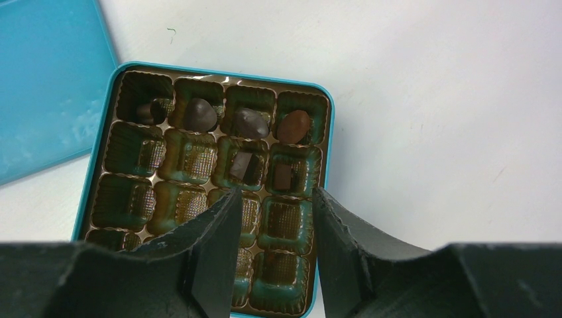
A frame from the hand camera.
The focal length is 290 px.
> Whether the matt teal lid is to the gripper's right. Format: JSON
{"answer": false}
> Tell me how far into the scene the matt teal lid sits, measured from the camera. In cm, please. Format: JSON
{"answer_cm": 28.4}
